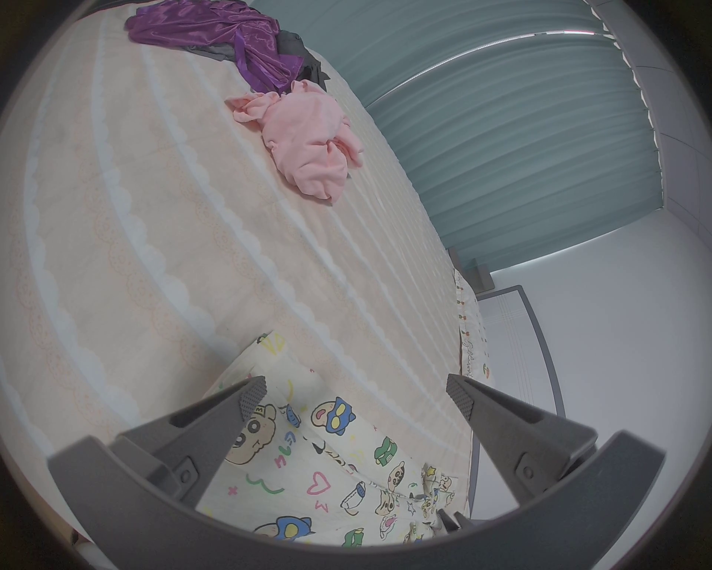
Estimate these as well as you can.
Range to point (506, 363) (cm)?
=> 86.1 centimetres
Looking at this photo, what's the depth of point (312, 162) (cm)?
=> 20.7 centimetres
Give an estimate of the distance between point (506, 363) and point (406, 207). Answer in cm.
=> 100.1 centimetres
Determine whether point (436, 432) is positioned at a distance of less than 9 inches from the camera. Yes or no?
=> No
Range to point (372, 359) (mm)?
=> 258 millimetres
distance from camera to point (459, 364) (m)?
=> 0.671 metres
